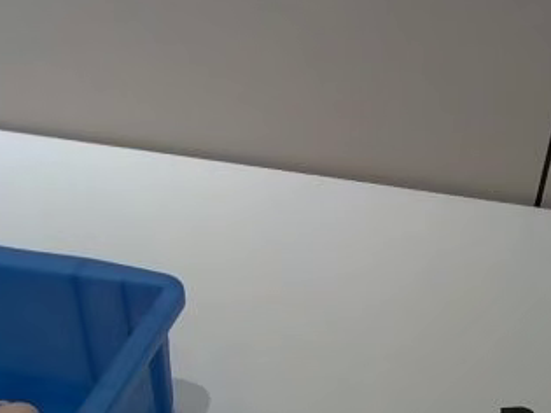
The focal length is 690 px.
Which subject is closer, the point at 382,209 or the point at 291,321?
the point at 291,321

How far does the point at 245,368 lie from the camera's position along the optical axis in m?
0.369

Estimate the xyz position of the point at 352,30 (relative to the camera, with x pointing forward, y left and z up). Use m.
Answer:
(0.502, -0.056, 0.126)

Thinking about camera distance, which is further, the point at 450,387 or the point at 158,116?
the point at 158,116

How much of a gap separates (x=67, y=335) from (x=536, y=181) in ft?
1.175

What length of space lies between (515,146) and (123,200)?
29.4 centimetres

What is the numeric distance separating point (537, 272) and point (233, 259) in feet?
0.662

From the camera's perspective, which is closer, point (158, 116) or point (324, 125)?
point (324, 125)

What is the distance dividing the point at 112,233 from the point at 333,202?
160mm

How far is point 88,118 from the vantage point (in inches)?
23.56

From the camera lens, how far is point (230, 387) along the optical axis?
0.357 meters

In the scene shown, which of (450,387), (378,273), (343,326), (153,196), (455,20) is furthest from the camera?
(153,196)

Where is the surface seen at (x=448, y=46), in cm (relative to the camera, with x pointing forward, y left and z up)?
(48.8, -12.3, 11.3)

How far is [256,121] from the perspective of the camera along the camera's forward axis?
558mm

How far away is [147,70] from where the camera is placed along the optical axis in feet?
1.844

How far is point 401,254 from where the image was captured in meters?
0.461

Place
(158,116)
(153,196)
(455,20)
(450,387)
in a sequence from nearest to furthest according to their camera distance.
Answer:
1. (450,387)
2. (455,20)
3. (153,196)
4. (158,116)

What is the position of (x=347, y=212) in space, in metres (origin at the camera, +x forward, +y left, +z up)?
(0.506, -0.053, -0.005)

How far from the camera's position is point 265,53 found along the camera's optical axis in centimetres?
52.9

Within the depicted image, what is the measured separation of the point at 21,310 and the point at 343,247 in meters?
0.215

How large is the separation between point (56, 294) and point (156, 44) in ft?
0.912

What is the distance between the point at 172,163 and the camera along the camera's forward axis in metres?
0.568

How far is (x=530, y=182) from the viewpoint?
51.7 centimetres
